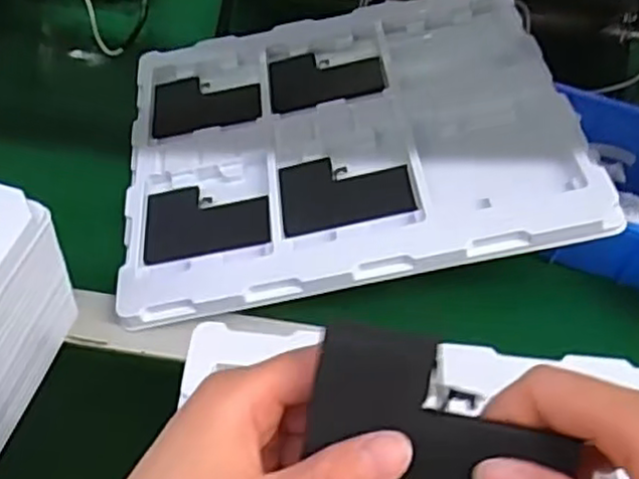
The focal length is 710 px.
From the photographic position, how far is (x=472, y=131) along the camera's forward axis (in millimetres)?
505

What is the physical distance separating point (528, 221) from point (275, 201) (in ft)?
0.553

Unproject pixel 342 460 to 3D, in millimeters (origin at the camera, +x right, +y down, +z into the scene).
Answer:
(7, 72, 232)

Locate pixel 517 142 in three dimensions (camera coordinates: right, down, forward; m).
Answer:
(0.135, -0.066, 0.491)

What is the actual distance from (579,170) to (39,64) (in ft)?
1.770

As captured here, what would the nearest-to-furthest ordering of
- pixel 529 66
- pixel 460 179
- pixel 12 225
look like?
pixel 12 225 → pixel 460 179 → pixel 529 66

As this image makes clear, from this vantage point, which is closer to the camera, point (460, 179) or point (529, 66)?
point (460, 179)

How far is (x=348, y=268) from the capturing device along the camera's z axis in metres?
0.440

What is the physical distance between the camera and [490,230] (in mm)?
437

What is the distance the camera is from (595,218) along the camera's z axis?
0.428 meters

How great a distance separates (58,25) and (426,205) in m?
0.458

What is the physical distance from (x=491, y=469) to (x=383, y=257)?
0.215 m

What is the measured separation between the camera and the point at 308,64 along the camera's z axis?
23.16 inches

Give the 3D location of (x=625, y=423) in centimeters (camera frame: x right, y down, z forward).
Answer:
(9.1, 5.5, 21.5)

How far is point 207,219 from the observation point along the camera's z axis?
1.963 ft

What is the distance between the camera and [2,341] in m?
0.375

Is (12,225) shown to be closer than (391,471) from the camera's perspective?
No

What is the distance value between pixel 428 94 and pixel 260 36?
0.174 m

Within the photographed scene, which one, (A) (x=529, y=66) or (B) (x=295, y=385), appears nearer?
(B) (x=295, y=385)

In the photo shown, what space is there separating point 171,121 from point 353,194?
0.179 m

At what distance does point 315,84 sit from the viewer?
570 millimetres

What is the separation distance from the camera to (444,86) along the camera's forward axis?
53.2 cm

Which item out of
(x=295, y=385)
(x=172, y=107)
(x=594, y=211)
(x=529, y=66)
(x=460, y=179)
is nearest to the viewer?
(x=295, y=385)
